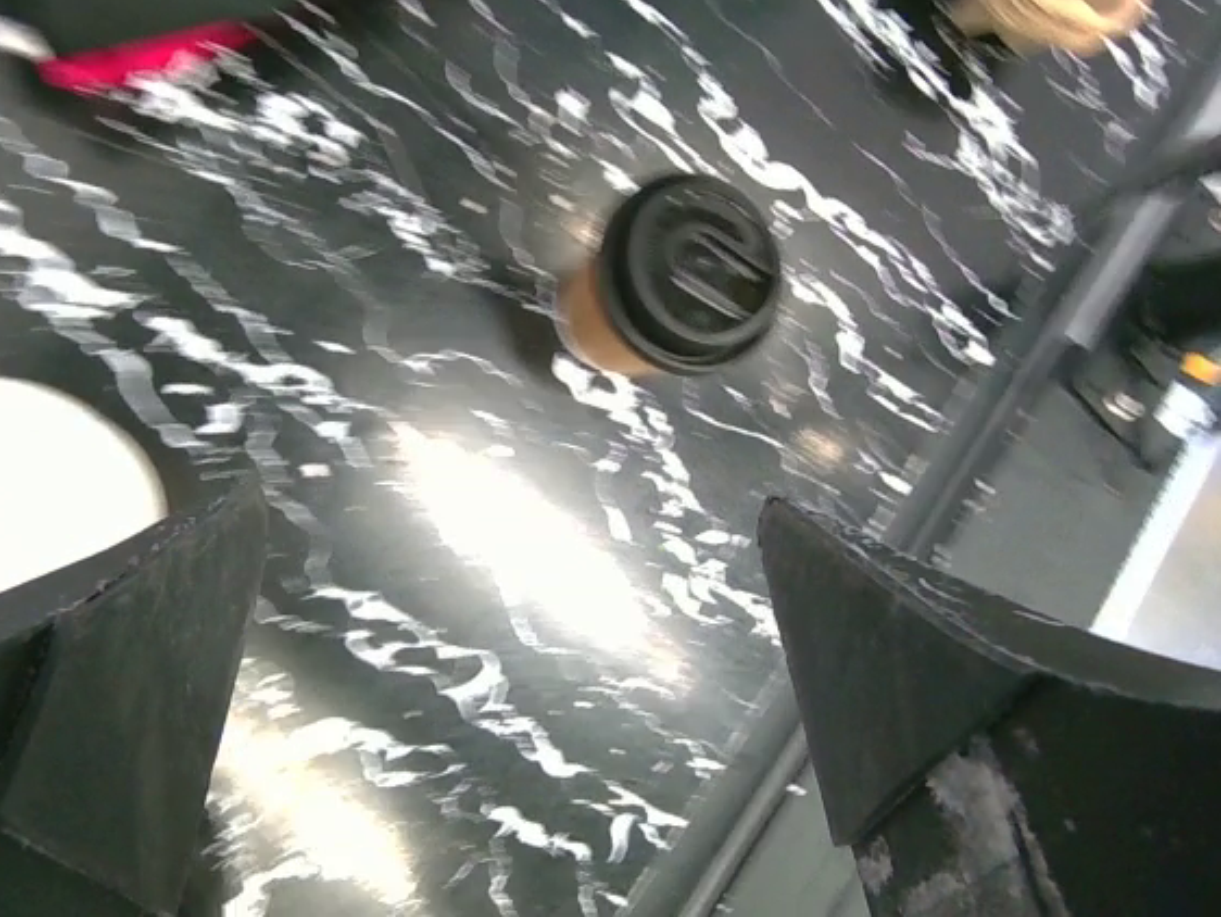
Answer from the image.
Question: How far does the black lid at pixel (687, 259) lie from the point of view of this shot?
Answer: 13.9 in.

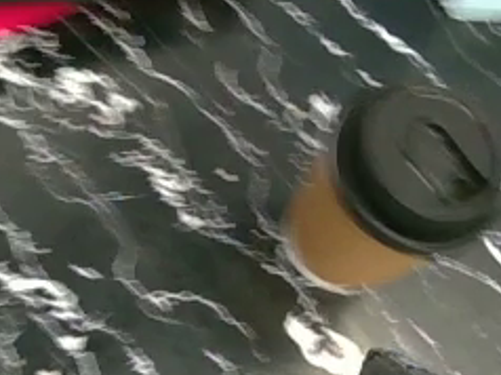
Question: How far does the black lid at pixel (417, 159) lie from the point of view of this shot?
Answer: 14.5 in.

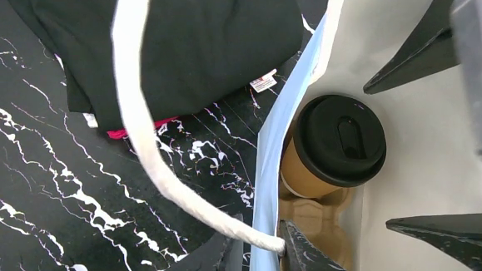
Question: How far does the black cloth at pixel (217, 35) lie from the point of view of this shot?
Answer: 13.9 in.

